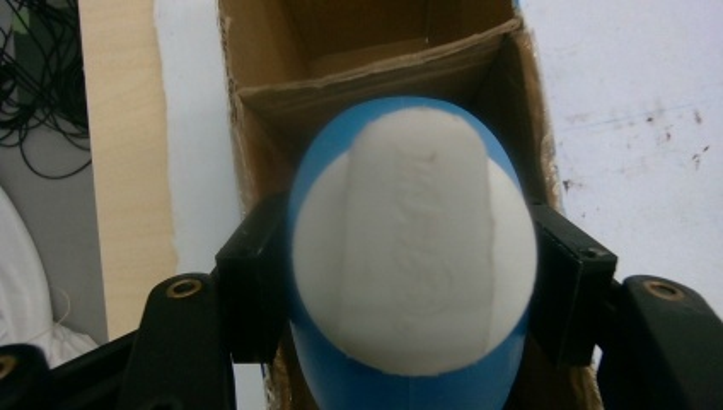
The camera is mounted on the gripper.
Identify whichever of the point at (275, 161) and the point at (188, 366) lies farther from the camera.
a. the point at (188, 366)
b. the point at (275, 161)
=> b
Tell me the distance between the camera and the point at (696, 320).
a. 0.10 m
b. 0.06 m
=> b
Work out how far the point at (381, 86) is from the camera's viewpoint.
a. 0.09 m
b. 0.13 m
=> b
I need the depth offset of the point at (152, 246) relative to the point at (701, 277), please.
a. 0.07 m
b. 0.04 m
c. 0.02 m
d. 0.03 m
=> a
